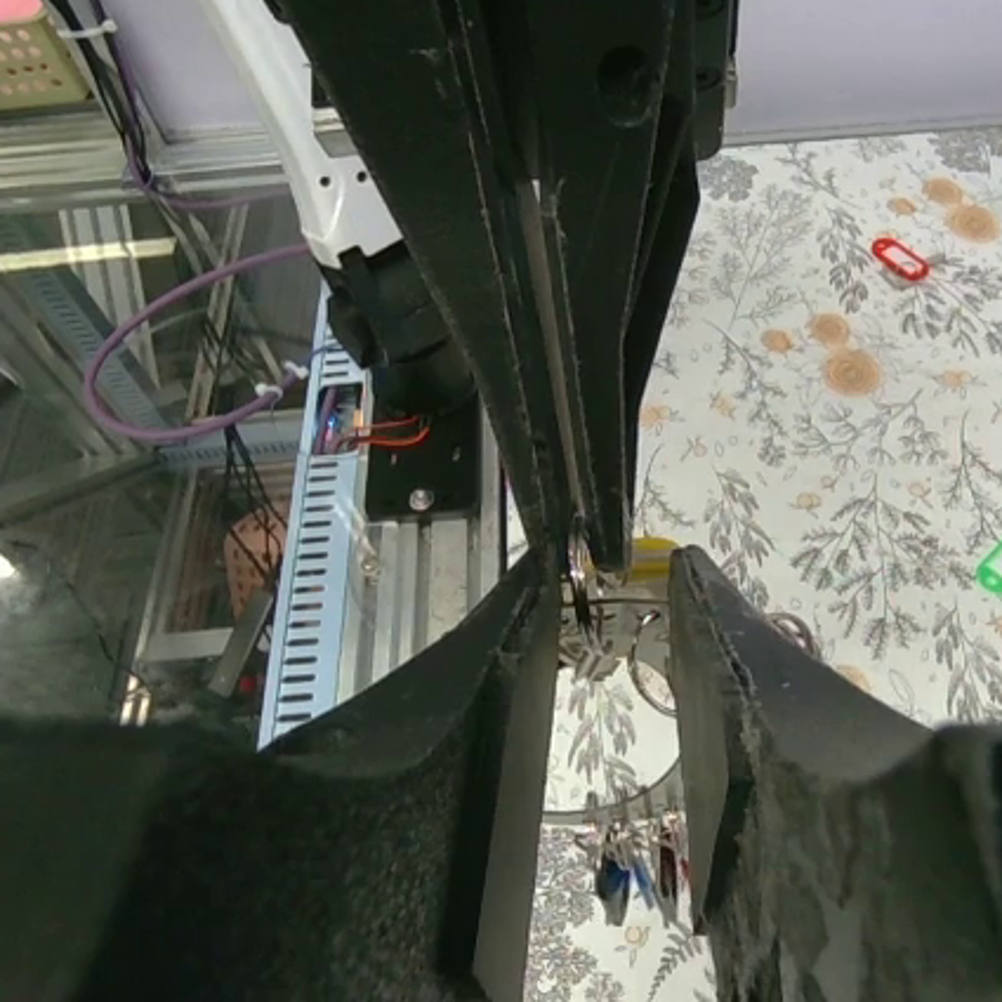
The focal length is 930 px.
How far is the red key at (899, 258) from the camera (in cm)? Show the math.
True size ~ 4.4 cm
Edge pixels: (876, 243), (925, 276)
Apparent size = sqrt((925 - 876)**2 + (276 - 243)**2) = 59 px
Depth = focal length * true size / apparent size = 930 * 4.4 / 59 = 69.4 cm
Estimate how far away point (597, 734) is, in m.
0.487
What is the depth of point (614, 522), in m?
0.150
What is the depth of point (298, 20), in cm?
10.8
